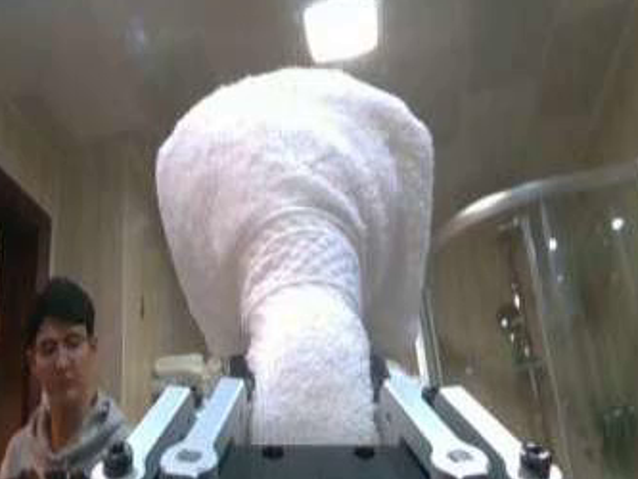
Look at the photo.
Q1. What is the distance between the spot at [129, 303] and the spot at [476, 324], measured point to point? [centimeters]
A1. 155.7 cm

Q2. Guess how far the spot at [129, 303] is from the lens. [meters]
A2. 2.192 m

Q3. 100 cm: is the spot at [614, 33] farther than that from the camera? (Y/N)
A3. Y

